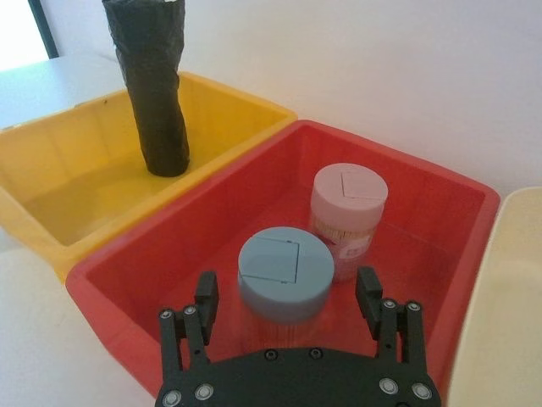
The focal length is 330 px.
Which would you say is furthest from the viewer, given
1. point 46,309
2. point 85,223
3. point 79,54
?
point 79,54

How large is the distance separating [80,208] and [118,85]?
0.964 feet

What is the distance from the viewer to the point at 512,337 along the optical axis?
23.0cm

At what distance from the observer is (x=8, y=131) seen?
0.988 feet

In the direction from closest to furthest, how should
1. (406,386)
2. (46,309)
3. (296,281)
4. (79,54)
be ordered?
(406,386)
(296,281)
(46,309)
(79,54)

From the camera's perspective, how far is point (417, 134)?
335 mm

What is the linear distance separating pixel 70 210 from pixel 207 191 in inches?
6.80

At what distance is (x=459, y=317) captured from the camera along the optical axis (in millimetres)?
174

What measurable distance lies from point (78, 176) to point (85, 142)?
0.039m

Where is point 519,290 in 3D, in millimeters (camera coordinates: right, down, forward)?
(192, 68, 256)

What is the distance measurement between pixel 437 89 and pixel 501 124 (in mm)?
63

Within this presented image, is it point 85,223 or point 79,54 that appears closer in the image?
point 85,223

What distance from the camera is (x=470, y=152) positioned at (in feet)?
1.030

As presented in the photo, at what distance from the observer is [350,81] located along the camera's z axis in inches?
13.70

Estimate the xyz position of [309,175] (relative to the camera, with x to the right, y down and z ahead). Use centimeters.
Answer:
(3.9, -2.9, 35.6)

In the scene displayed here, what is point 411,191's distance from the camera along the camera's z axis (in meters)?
0.294

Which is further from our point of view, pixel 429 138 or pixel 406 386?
pixel 429 138

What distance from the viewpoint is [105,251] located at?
0.199m

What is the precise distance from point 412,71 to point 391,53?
2.6 cm

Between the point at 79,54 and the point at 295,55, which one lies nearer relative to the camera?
the point at 295,55

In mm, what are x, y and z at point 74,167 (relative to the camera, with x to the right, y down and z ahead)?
(-214, -39, 357)

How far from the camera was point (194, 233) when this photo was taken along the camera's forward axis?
0.256m

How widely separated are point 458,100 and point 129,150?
1.158 ft
